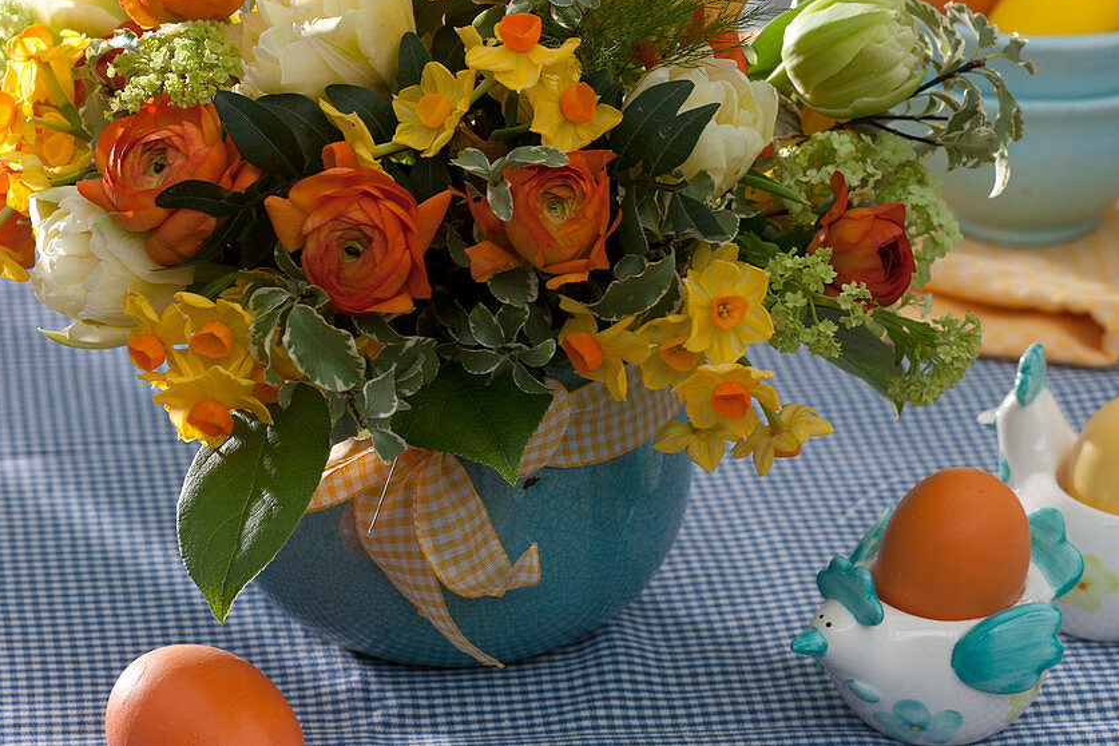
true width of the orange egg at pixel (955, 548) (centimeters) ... 4.3
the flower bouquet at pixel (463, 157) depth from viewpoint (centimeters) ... 59.1
